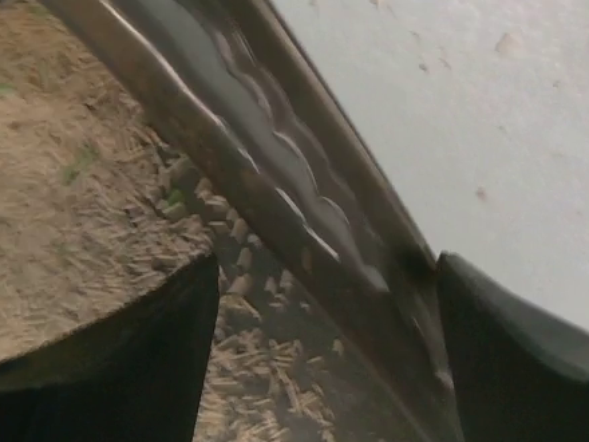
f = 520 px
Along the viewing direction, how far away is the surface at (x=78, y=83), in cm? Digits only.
19.4
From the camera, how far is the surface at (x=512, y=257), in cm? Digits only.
22.4
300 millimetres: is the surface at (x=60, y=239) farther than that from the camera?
No.
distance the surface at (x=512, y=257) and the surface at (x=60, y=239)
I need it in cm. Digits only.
18.7
